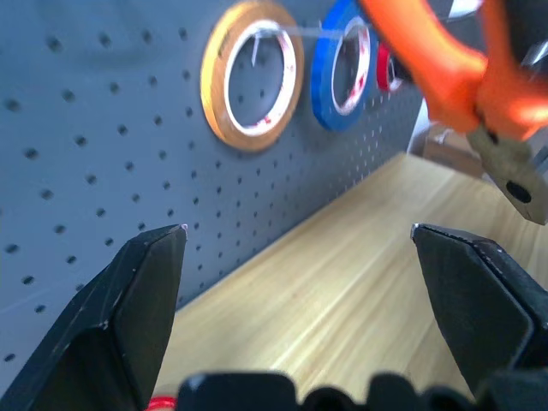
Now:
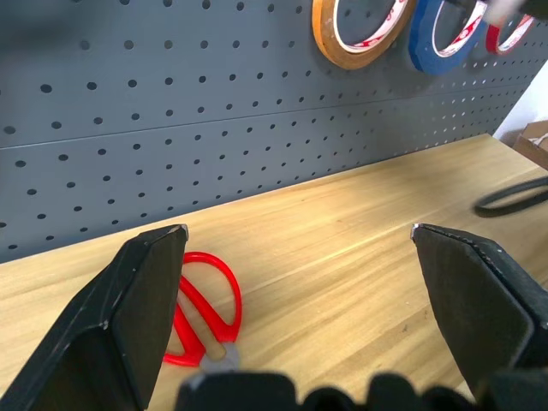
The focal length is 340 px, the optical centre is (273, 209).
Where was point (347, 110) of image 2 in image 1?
[269, 182]
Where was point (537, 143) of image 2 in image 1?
[441, 140]
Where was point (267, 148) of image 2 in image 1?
[198, 248]
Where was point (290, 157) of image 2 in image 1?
[225, 245]
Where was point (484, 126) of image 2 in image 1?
[397, 147]
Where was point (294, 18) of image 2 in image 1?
[188, 121]
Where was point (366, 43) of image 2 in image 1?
[268, 119]
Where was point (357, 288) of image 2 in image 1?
[334, 372]
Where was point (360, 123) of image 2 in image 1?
[286, 188]
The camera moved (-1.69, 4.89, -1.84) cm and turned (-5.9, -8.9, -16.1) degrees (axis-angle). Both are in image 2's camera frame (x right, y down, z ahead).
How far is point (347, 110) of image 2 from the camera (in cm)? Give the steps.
Match in image 1: (269, 182)
Lens distortion: small
Without the rotation = (269, 182) rotated by (5.9, 8.9, 16.1) degrees = (335, 154)
Parallax in y = 154 - 110 = 44 px
Pixels from centre = 154 - 209 = -55 px
Depth = (focal length * move down - pixels from centre * move ahead) / parallax = (340 * 4.89 - (-55) * (-1.84)) / 44 = (1662.6 - 101.2) / 44 = 1561.4 / 44 = 35.5 cm
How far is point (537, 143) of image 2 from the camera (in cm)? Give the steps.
Match in image 1: (441, 140)
Lens distortion: too large to triangulate
Estimated depth ~ 99.4 cm
